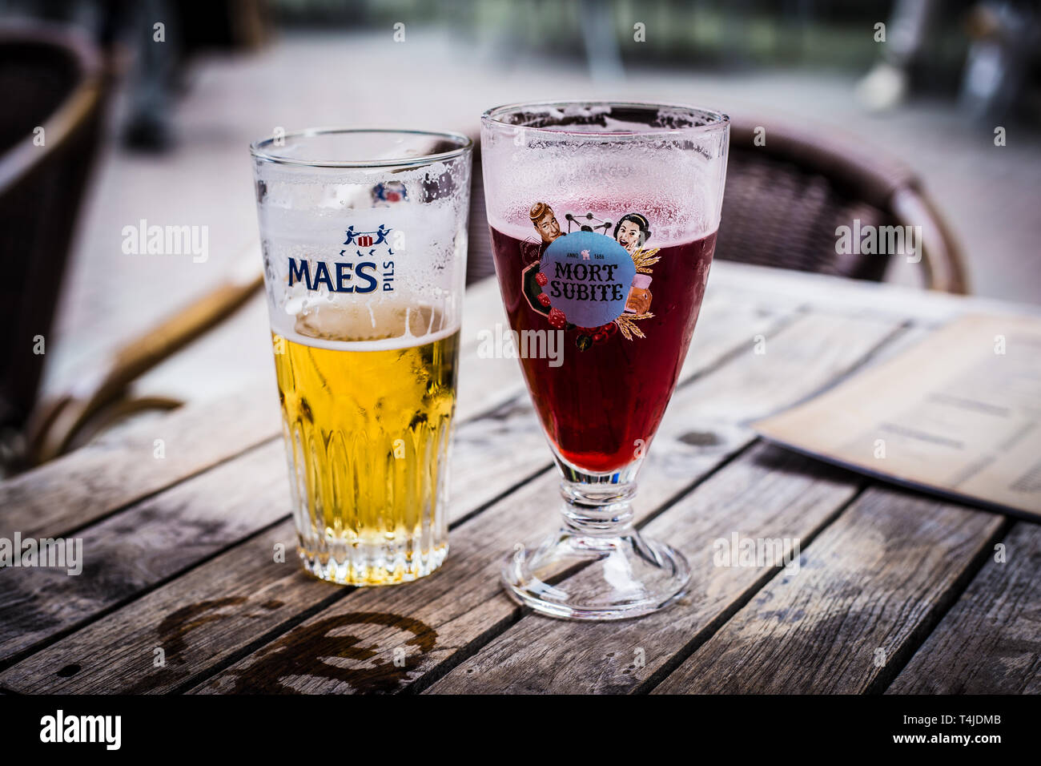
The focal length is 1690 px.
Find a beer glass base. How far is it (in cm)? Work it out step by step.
Location: (596, 575)
Endpoints: (503, 578), (688, 575)
Apparent size = √((688 - 503)² + (578 - 575)²) = 185 px
True size ≈ 6.3 cm
Depth = focal length · true size / apparent size = 1690 · 6.3 / 185 = 57.6 cm
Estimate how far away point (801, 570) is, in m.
0.58
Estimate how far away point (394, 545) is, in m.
0.58
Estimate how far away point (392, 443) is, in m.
0.58
